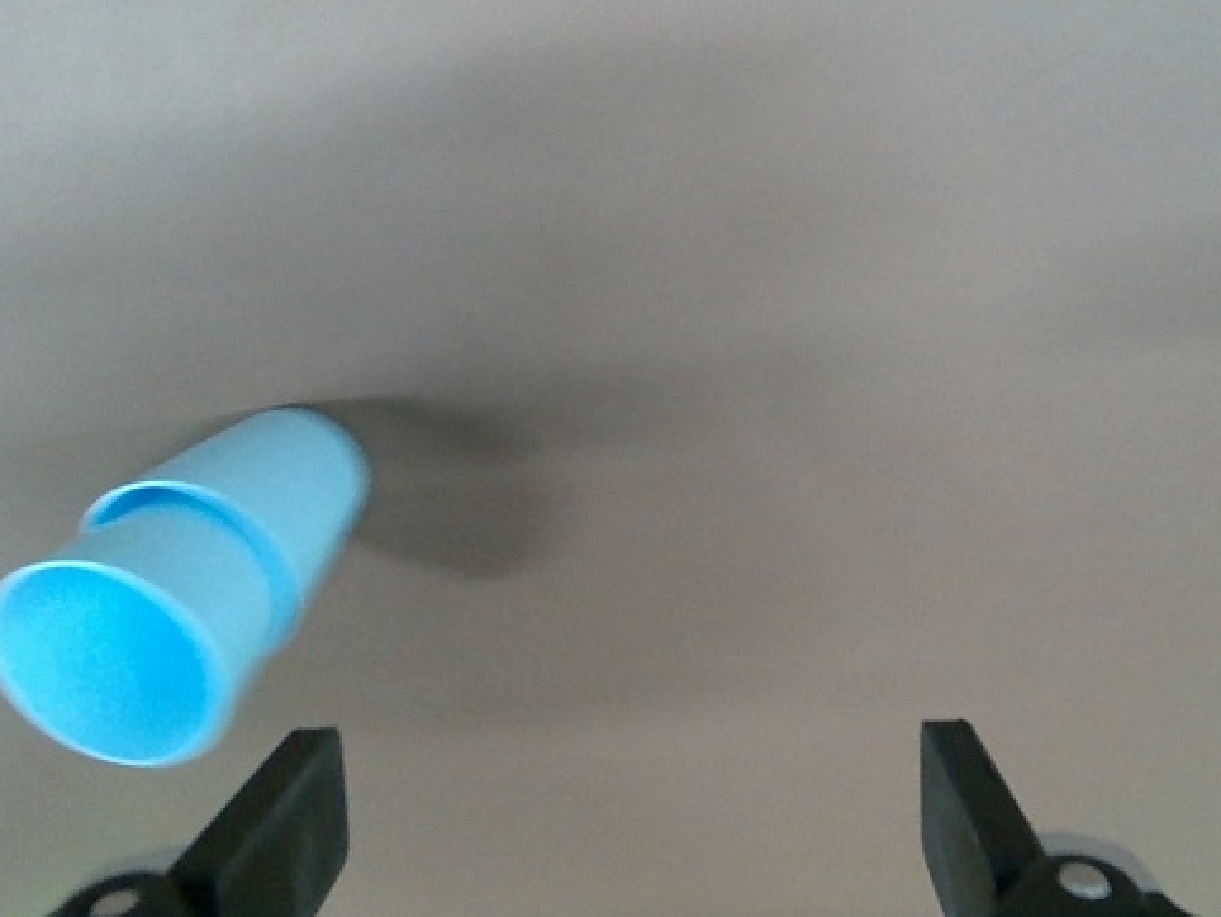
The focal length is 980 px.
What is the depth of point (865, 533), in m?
0.391
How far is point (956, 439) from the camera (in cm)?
37.0
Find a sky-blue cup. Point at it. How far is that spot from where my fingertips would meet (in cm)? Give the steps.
Where the fingertips would meet: pixel (638, 735), depth ≈ 16.4 cm
Sky-blue cup: pixel (125, 642), depth ≈ 29.3 cm
Ahead = object depth - fingertip depth = 29.3 - 16.4 = 12.9 cm
Right of the fingertips ≈ -16.3 cm
Down from the fingertips ≈ 2.0 cm
Straight-line distance = √(ahead² + right² + down²) = √(12.9² + (-16.3)² + 2.0²) = 20.9 cm
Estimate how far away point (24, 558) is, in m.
0.437
